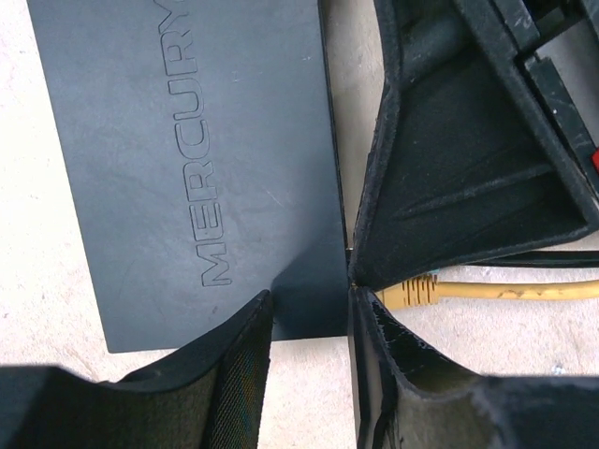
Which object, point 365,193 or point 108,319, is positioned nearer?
point 365,193

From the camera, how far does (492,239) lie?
0.116 m

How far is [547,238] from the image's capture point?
4.09 inches

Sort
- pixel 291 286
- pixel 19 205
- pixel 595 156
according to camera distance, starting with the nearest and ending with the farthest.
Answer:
pixel 595 156 < pixel 291 286 < pixel 19 205

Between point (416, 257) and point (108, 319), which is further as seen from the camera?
point (108, 319)

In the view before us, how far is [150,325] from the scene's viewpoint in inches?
6.34

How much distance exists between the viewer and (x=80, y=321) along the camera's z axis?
0.639 ft

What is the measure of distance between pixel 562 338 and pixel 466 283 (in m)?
0.059

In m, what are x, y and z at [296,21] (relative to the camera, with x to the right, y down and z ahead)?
(-0.001, -0.067, 0.132)

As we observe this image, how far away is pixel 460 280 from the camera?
16.6cm

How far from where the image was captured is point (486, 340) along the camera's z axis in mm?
169

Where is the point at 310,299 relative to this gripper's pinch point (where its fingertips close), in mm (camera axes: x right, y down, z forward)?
(-2, 3, 2)

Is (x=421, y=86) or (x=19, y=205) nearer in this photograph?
(x=421, y=86)

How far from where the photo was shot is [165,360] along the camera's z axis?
84 millimetres

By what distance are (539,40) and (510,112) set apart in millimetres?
21

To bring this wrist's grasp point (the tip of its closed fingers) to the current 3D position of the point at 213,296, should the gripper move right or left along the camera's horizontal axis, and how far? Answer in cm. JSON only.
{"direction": "left", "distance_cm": 3.8}

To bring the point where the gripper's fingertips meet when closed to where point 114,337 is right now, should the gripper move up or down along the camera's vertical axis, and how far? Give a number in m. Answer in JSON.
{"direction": "down", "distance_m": 0.019}

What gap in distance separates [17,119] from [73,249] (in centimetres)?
5.9

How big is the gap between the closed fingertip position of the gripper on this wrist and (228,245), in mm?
37

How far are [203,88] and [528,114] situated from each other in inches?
4.05

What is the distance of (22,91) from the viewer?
17.8 cm

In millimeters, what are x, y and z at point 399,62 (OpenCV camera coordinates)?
(22, -36, 88)

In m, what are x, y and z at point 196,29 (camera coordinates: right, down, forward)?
(-0.034, -0.065, 0.137)

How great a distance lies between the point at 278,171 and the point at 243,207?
1.8cm

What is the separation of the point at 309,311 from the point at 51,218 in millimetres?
124

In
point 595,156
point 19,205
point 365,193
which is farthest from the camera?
point 19,205

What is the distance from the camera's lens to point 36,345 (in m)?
0.200
